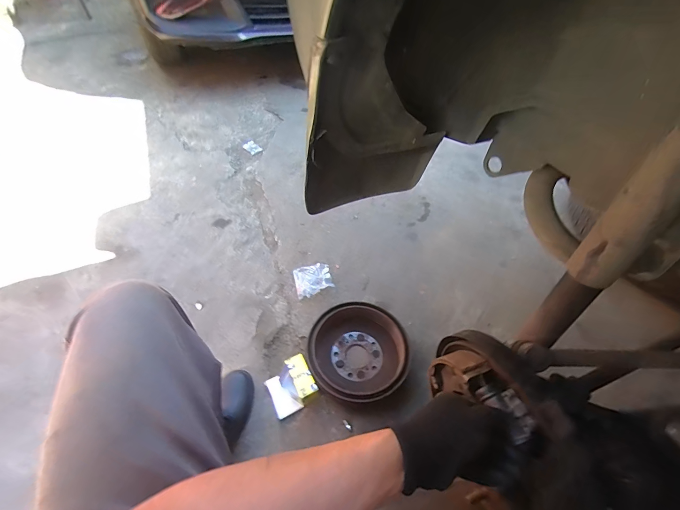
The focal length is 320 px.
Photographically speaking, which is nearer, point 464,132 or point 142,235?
point 464,132

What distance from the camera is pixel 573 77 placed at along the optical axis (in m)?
0.405

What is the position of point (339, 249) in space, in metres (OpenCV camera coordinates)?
(-0.002, -0.021, 1.131)

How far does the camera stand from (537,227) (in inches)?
22.65

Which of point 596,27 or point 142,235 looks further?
point 142,235

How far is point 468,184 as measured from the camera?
1.394 metres

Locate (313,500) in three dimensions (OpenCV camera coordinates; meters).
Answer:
(-0.022, 0.205, 0.267)

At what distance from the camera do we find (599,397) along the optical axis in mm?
871

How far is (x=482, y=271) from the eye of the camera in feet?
3.622

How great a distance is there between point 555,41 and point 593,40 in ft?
0.128

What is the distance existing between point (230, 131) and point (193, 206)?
1.895 feet

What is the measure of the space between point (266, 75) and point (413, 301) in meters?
1.624

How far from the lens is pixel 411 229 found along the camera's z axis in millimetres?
1225

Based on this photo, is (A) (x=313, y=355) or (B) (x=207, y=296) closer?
(A) (x=313, y=355)

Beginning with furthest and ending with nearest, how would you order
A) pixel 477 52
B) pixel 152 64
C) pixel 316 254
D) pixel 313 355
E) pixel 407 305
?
1. pixel 152 64
2. pixel 316 254
3. pixel 407 305
4. pixel 313 355
5. pixel 477 52

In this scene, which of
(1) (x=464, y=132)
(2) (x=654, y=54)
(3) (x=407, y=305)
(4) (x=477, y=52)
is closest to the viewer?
(2) (x=654, y=54)

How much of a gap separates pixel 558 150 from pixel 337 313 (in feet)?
2.060

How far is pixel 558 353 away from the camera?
0.437 m

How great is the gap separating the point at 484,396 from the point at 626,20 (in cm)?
43.8

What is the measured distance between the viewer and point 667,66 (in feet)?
1.041

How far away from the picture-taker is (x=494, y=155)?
0.598 m

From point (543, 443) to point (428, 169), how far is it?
49.79 inches

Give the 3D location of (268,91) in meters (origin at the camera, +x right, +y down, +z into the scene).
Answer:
(-0.413, -0.938, 1.838)
